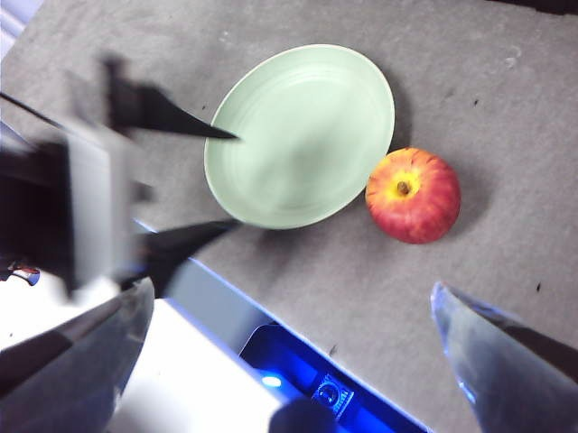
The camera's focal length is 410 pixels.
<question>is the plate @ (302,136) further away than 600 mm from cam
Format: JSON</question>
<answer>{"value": false}</answer>
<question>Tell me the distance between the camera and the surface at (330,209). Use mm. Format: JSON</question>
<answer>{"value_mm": 365}</answer>
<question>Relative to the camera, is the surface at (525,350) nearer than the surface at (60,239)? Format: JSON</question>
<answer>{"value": true}</answer>
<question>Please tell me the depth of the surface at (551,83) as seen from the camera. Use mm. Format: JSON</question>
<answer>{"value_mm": 343}</answer>
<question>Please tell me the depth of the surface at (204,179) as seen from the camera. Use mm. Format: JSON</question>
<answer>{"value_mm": 456}</answer>
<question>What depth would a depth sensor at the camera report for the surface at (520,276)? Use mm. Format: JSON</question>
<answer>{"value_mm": 305}</answer>
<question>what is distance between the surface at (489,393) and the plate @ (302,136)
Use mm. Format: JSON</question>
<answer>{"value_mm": 347}</answer>
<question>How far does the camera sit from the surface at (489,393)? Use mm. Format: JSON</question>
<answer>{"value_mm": 103}</answer>
